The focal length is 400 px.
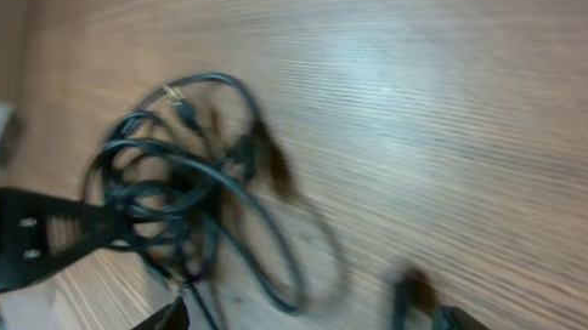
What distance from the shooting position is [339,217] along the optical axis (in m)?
0.20

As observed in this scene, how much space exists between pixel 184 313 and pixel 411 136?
0.414 ft

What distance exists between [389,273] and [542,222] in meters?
0.07

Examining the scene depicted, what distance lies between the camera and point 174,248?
0.30 meters

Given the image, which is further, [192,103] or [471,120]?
[192,103]

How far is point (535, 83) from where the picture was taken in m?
0.14

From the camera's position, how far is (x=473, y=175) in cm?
15.8

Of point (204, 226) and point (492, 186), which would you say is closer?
point (492, 186)

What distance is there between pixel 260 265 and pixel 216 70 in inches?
5.61

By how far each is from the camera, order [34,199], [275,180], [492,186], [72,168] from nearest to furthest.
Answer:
[492,186] → [275,180] → [34,199] → [72,168]

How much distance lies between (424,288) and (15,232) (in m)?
0.25

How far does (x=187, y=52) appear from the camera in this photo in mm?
321

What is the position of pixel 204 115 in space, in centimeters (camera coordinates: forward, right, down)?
(29.8, -6.6, -3.6)

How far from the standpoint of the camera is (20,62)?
0.72 metres

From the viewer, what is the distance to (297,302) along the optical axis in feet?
0.73

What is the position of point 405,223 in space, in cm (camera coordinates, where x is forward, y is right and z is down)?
(17.8, 5.1, 2.7)

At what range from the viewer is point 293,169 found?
0.755 ft

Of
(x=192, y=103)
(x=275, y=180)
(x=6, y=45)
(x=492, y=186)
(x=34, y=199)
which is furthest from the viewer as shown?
(x=6, y=45)

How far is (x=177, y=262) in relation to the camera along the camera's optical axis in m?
0.30

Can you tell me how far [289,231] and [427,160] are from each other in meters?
0.09

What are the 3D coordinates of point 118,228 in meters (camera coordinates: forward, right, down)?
(0.291, -0.127, 0.047)

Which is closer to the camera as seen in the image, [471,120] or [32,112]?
[471,120]

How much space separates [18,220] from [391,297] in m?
0.23
